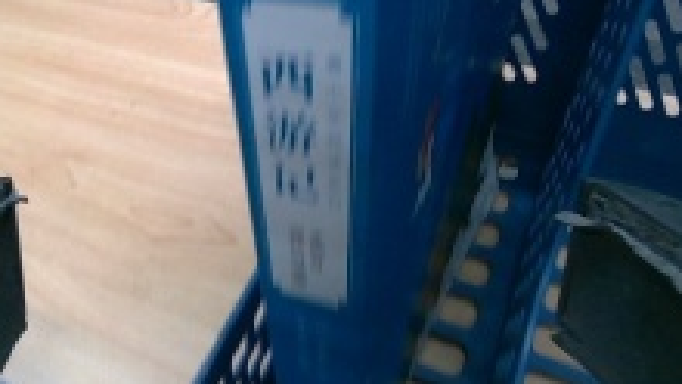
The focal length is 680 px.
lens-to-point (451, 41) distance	6.7 inches
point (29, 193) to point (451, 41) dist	10.6 inches
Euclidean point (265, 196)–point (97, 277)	8.1 inches
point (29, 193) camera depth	13.8 inches
